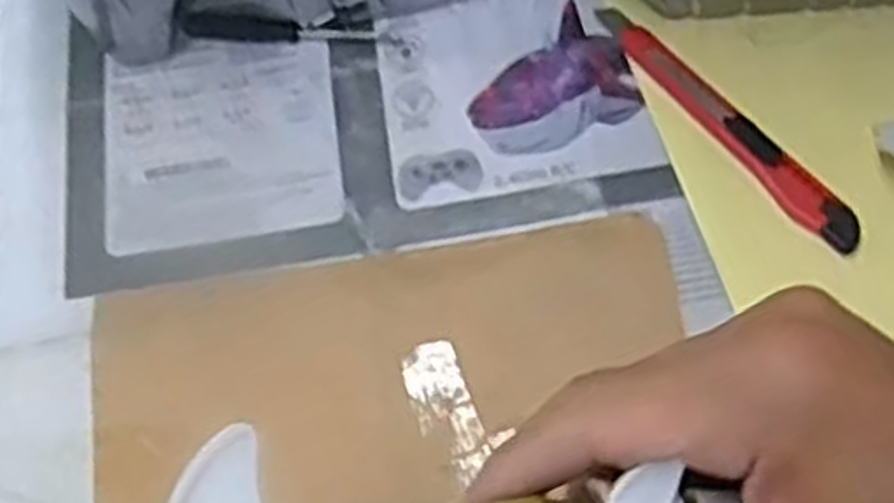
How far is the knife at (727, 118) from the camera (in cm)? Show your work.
Edges: (601, 10), (857, 249)
Real size across the view: about 13.5 cm
Size in the image = sqrt((857 - 601)^2 + (249 - 10)^2) = 350 px
Focal length: about 1170 px
Depth = focal length * real size / size in the image = 1170 * 13.5 / 350 = 45.1 cm
